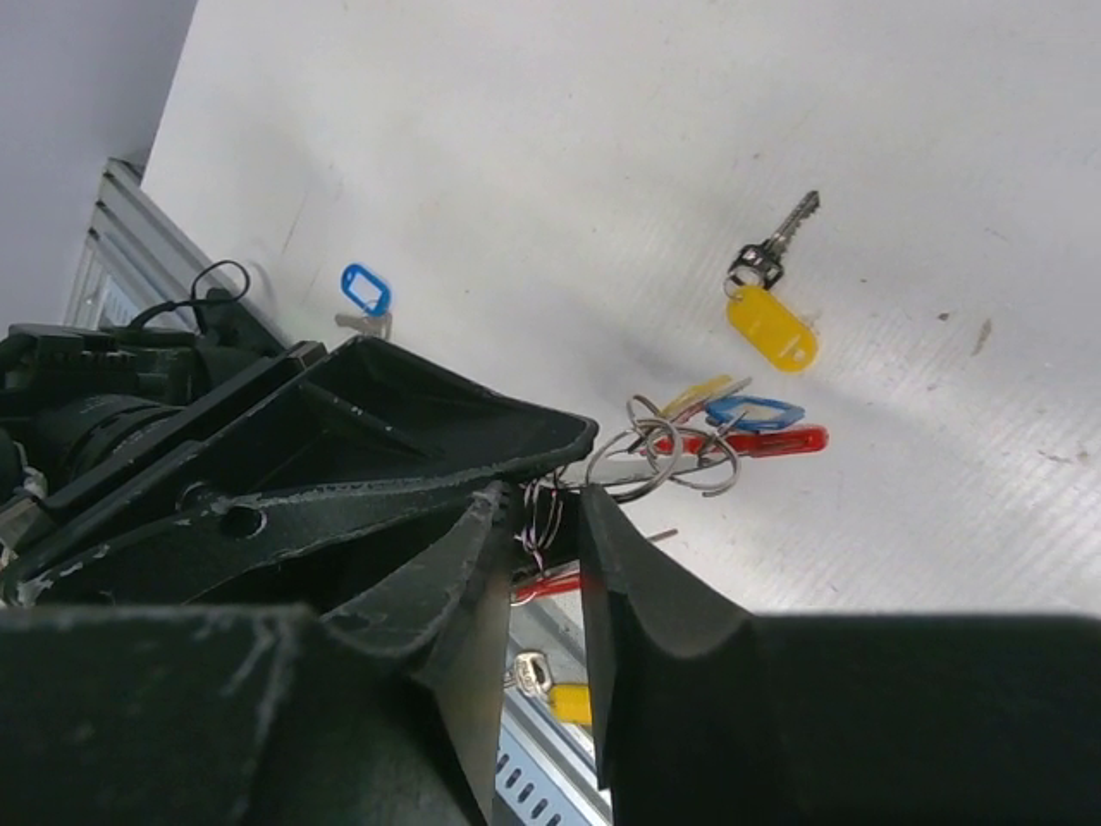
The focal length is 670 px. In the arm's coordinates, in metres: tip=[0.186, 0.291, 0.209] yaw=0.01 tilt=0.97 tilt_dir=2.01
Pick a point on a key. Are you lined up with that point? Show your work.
Key: at (759, 258)
Spot straight below the gripper: (550, 496)
Gap right in the picture ≈ -0.001 m
Gap up in the picture ≈ 0.087 m
Picture right, in the arm's axes = (cos(yaw), sin(yaw)) = (cos(0.01), sin(0.01)) = (1.000, 0.010)
Picture up, in the arm's axes = (-sin(yaw), cos(yaw)) = (-0.010, 1.000)
Move = gap right × picture right + gap up × picture up = -0.001 × (1.000, 0.010) + 0.087 × (-0.010, 1.000) = (-0.002, 0.087) m
Target = tip + move = (0.186, 0.291) + (-0.002, 0.087) = (0.184, 0.378) m
Length of the move = √((-0.002)² + 0.087²) = 0.087 m
Lined up (within 0.02 m)? 0.087 ≥ 0.02, so no
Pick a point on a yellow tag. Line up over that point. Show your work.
Yellow tag: at (759, 317)
Spot straight below the gripper: (550, 496)
Gap right in the picture ≈ 0.000 m
Gap up in the picture ≈ 0.059 m
Picture right, in the arm's axes = (cos(yaw), sin(yaw)) = (cos(0.01), sin(0.01)) = (1.000, 0.010)
Picture up, in the arm's axes = (-sin(yaw), cos(yaw)) = (-0.010, 1.000)
Move = gap right × picture right + gap up × picture up = 0.000 × (1.000, 0.010) + 0.059 × (-0.010, 1.000) = (-0.001, 0.059) m
Target = tip + move = (0.186, 0.291) + (-0.001, 0.059) = (0.185, 0.350) m
Length of the move = √((-0.001)² + 0.059²) = 0.059 m
Lined up before the move (within 0.02 m)? 0.059 ≥ 0.02, so no
